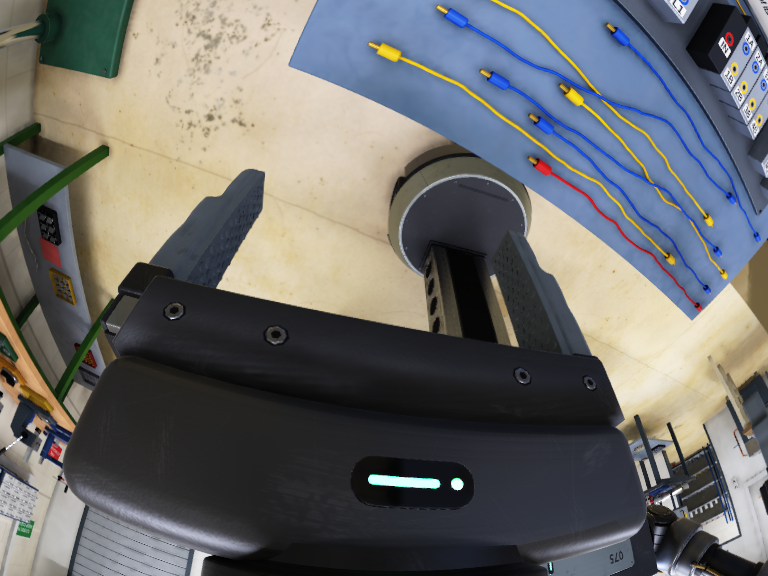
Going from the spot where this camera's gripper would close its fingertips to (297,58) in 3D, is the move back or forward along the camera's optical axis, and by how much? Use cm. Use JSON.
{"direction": "forward", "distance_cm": 17.0}

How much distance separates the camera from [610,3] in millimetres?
242

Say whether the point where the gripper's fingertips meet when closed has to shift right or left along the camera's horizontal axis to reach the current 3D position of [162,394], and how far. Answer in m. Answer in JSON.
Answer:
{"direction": "left", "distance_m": 0.035}

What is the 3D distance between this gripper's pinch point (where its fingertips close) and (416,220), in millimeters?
1043

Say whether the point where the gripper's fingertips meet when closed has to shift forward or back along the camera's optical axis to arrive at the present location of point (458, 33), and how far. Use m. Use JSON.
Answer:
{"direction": "forward", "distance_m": 0.148}

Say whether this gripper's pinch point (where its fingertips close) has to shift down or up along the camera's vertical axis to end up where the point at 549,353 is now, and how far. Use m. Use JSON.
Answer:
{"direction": "down", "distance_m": 0.047}

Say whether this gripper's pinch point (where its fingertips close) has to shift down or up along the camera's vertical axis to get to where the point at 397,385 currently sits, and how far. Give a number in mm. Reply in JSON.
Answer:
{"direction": "down", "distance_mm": 49}

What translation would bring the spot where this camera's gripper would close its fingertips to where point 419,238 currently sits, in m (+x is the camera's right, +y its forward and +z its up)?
(0.126, 1.065, 0.145)

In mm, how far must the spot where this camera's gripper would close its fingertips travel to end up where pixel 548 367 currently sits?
100

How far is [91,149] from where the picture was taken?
1154 mm

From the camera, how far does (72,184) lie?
1.263 meters

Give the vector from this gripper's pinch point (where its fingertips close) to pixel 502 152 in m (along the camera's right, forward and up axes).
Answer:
(0.148, 0.241, 0.138)

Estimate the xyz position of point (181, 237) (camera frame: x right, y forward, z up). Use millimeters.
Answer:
(-61, 90, 15)

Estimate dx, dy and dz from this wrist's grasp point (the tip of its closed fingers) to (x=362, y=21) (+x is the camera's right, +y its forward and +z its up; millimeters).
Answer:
(-24, 143, 256)

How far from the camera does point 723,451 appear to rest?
292.4 cm

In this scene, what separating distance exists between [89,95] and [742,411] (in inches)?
211.02

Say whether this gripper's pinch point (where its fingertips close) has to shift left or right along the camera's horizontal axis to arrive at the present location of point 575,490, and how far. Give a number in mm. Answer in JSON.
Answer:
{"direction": "right", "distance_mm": 34}

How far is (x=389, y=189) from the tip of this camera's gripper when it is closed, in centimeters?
126.6

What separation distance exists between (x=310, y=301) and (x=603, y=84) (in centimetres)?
164.4

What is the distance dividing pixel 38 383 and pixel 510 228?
2188 mm
